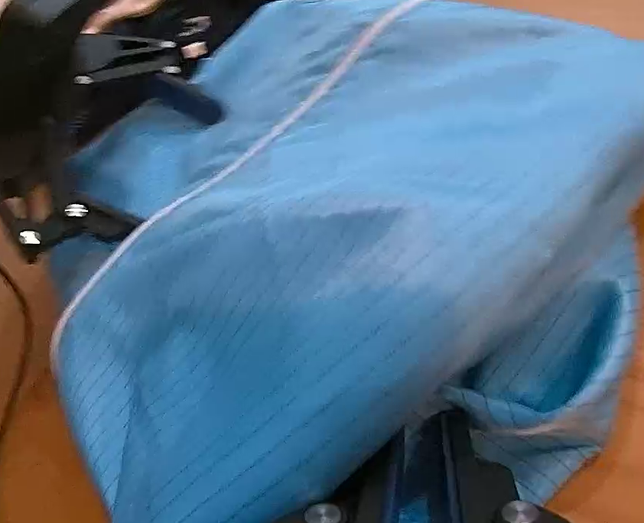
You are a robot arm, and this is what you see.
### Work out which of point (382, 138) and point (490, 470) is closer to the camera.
point (490, 470)

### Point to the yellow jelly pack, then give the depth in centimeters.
This photo doesn't show any yellow jelly pack.

